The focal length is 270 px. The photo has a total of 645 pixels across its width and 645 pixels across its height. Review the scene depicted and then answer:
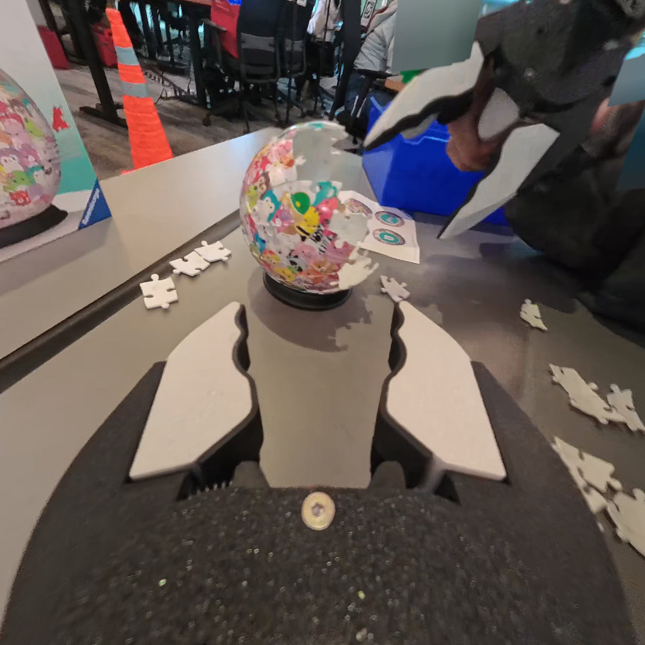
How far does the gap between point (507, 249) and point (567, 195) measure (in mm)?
118

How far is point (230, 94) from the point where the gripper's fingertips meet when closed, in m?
3.707

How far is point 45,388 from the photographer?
165 millimetres

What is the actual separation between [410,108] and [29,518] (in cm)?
32.9

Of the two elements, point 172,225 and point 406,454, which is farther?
point 172,225

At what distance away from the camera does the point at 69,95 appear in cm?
233.5

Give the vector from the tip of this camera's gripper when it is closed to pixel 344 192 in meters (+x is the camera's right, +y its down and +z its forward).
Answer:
(0.037, -0.198, 0.287)

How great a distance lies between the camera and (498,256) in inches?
15.40

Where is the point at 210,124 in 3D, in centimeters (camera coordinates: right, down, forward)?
(-104.5, -184.2, 251.7)

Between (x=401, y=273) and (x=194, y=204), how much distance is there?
266 millimetres

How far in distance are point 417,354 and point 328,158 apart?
14.3 cm

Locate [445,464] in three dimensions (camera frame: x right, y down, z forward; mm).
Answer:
(27, 32, 60)

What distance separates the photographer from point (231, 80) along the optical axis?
103.01 inches

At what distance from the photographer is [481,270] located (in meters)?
0.357

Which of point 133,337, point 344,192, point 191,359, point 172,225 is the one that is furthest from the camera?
point 344,192

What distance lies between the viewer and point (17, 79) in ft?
0.619

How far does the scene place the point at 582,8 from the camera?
0.541 feet

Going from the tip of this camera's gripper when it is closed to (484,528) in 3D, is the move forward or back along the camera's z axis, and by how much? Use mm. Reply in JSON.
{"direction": "back", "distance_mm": 96}

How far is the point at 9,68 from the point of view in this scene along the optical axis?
184 millimetres

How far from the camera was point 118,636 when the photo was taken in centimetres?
3.6

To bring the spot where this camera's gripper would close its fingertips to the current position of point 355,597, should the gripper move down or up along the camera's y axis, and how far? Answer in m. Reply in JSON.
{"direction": "down", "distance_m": 0.050}

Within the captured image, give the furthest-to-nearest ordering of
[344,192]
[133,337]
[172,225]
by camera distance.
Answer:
[344,192], [172,225], [133,337]

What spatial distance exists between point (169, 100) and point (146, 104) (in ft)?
6.319

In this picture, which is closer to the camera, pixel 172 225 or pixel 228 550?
pixel 228 550

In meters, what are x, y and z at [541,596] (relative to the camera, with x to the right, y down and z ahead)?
(0.032, 0.040, 0.040)

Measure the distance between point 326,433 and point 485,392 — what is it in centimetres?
12.3

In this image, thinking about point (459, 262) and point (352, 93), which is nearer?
point (459, 262)
